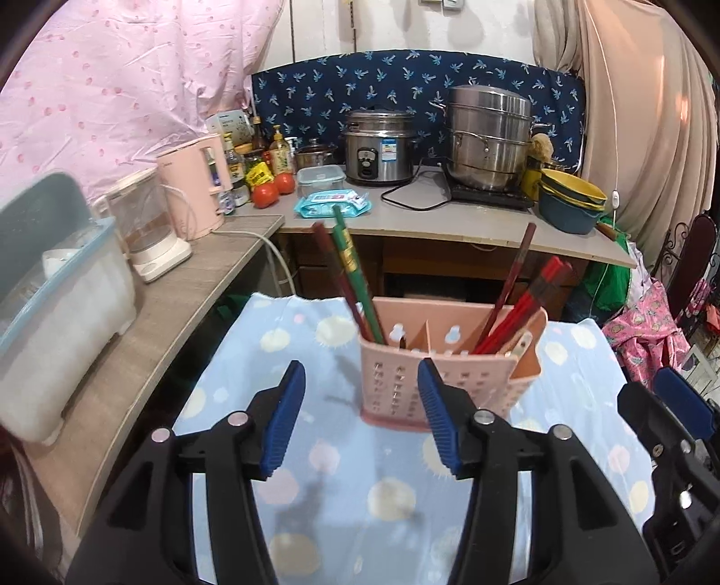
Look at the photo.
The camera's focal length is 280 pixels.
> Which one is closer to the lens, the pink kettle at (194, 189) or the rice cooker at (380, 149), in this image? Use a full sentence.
In the comparison between the pink kettle at (194, 189) and the rice cooker at (380, 149), the closer to the camera is the pink kettle.
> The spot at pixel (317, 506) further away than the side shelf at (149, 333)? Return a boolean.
False
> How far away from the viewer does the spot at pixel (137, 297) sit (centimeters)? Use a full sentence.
From the viewpoint of this photo, the spot at pixel (137, 297) is 43.3cm away.
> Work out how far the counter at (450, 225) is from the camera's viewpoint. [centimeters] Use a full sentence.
The distance from the camera to the counter at (450, 225) is 65.3cm.
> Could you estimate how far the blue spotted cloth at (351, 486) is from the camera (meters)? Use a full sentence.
The estimated depth of the blue spotted cloth at (351, 486) from the camera is 0.238m.
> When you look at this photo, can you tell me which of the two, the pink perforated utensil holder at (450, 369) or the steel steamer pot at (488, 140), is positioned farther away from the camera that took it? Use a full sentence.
Between the pink perforated utensil holder at (450, 369) and the steel steamer pot at (488, 140), the one lying at greater depth is the steel steamer pot.
